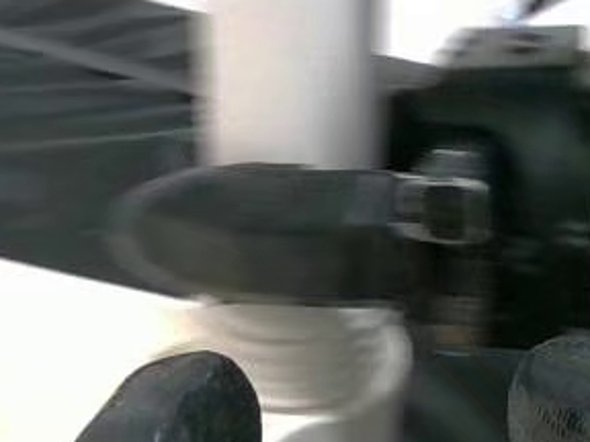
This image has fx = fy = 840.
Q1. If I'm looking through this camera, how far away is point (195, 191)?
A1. 13.6 cm.

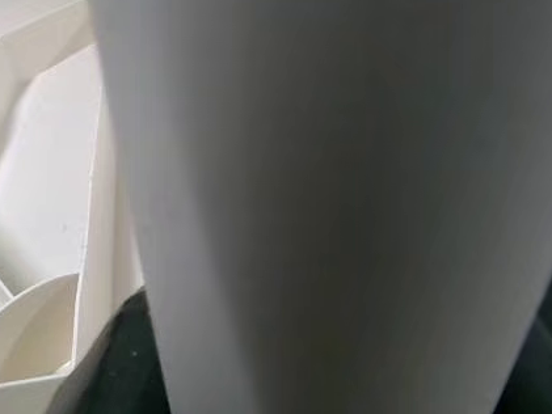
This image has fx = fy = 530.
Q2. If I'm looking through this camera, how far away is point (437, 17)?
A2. 4.4 cm.

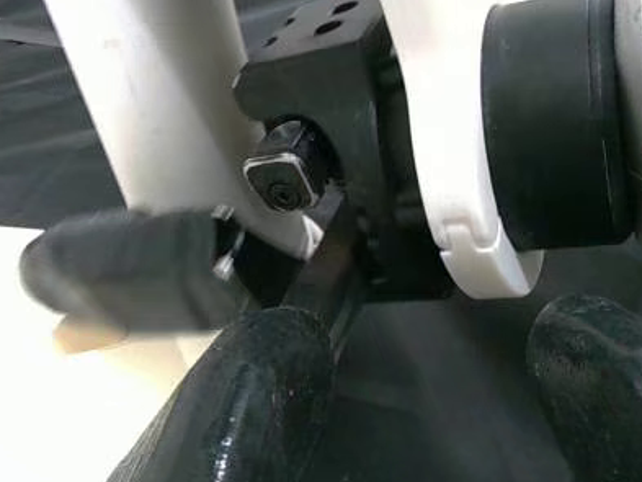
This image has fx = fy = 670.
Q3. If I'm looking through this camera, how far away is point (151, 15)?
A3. 12.2 cm.

